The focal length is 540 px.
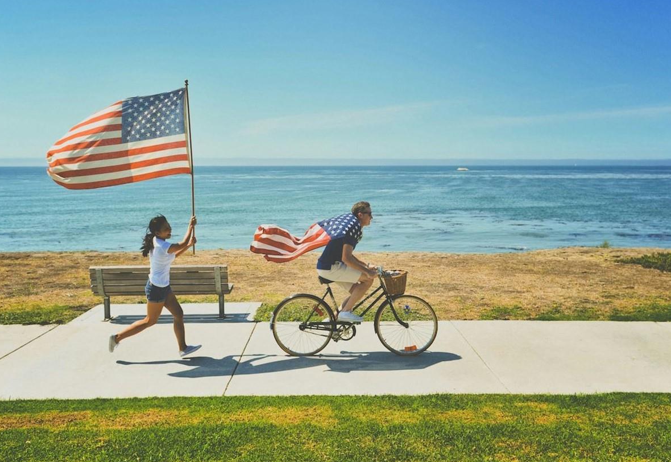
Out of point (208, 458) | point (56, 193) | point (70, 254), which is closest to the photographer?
point (208, 458)

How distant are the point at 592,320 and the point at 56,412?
23.7ft

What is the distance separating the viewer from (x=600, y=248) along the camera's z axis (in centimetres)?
1902

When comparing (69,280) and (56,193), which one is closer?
(69,280)

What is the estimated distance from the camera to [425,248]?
2446 centimetres

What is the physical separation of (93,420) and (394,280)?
3.45 m

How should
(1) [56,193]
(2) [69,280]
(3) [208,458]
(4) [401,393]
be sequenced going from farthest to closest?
1. (1) [56,193]
2. (2) [69,280]
3. (4) [401,393]
4. (3) [208,458]

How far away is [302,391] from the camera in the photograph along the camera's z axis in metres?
5.46

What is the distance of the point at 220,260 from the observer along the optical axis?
16.7 metres

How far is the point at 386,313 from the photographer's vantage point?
283 inches

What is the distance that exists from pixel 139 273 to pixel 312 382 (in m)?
3.59

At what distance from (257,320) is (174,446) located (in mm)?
3967

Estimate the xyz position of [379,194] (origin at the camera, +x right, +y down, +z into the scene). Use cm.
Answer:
(601, -491, 7393)

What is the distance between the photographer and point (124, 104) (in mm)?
7953

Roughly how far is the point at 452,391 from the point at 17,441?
3856 millimetres

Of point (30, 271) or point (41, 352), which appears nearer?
point (41, 352)

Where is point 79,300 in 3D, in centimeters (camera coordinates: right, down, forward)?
(-471, 127, 999)

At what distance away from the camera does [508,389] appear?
5490 millimetres

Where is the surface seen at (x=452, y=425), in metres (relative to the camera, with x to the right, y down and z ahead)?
(1.00, 1.65, 4.60)

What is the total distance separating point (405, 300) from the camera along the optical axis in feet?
21.6

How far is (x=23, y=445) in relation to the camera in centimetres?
423

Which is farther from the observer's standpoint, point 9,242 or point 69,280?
point 9,242

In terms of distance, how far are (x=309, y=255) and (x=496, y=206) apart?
39618mm
